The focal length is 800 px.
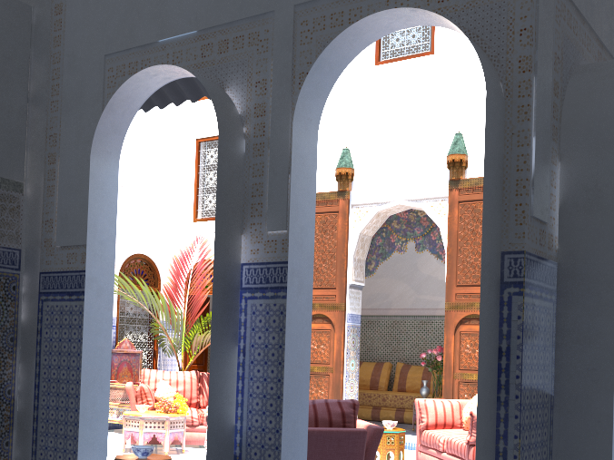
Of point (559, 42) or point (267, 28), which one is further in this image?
point (267, 28)

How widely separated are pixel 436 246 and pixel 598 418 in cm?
547

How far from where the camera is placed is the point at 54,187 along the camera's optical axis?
348 cm

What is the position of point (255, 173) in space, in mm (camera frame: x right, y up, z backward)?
(-182, 195, -2865)

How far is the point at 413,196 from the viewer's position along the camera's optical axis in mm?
7704

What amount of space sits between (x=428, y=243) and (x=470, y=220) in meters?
0.68

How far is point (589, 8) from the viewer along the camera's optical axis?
288cm

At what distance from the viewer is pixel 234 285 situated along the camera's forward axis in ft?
9.21

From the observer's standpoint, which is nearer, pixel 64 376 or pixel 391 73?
pixel 64 376

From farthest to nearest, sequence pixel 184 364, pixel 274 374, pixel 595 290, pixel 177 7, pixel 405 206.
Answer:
pixel 184 364
pixel 405 206
pixel 177 7
pixel 274 374
pixel 595 290

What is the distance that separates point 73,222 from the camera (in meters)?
3.37

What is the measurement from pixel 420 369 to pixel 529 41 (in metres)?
7.67

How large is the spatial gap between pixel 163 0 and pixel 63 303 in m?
1.29

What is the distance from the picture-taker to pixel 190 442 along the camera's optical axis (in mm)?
6984

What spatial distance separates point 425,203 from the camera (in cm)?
764

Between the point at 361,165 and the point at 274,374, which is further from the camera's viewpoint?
the point at 361,165

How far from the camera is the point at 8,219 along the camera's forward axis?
139 inches

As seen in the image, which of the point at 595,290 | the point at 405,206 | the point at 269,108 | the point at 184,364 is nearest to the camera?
the point at 595,290

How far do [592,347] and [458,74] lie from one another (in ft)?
18.2

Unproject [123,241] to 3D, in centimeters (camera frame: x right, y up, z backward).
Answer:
(-197, -13, -857)

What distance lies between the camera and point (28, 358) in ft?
11.3

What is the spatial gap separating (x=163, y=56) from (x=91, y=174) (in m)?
0.54

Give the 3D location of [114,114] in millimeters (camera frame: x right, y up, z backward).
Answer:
(-750, 444, -3186)
